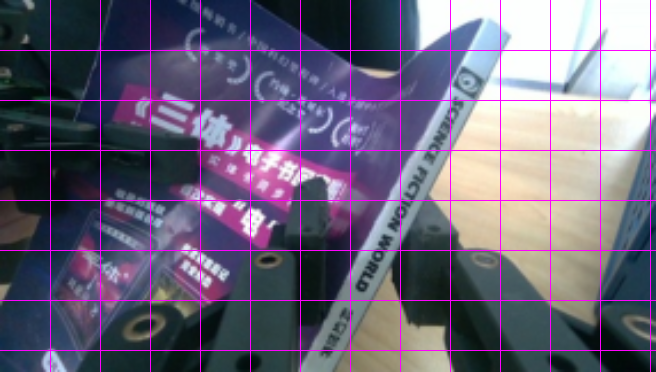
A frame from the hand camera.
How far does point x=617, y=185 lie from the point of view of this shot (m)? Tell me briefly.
Point x=617, y=185 sits 0.27 meters from the camera.
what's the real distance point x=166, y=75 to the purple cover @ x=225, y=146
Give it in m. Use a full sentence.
The real-world distance between point x=166, y=75 and the purple cover @ x=225, y=146 is approximately 0.04 meters.
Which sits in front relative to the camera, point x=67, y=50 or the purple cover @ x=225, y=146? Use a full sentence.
Comparing point x=67, y=50 and the purple cover @ x=225, y=146, the smaller distance from the camera belongs to the purple cover @ x=225, y=146.
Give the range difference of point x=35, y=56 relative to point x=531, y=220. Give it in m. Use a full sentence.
The depth gap between point x=531, y=220 and the farther point x=35, y=56 is 0.65 meters.
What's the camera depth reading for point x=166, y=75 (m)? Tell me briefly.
Point x=166, y=75 has a depth from the camera of 0.16 meters.
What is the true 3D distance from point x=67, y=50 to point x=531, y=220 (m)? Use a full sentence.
The actual distance between point x=67, y=50 and point x=531, y=220 is close to 1.20 meters.
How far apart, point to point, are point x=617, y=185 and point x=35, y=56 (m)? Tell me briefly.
The straight-line distance between point x=617, y=185 and point x=35, y=56 is 1.26 meters.
